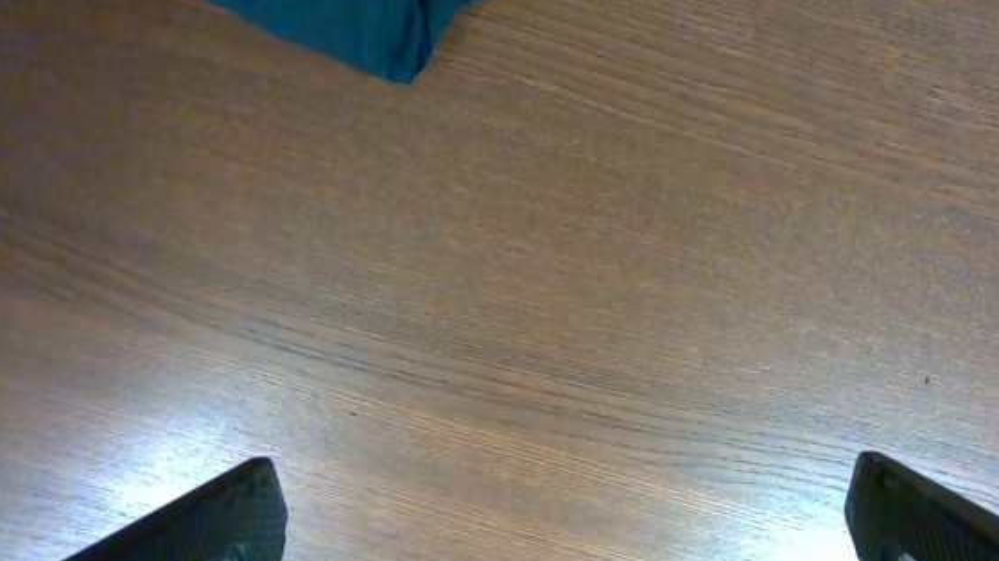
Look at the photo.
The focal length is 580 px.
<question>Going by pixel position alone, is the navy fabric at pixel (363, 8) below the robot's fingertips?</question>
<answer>No.</answer>
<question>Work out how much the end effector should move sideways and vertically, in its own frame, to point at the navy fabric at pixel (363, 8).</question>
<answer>Left: 8.9 centimeters, up: 6.8 centimeters.</answer>
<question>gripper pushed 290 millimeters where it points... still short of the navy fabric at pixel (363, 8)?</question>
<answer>No.</answer>
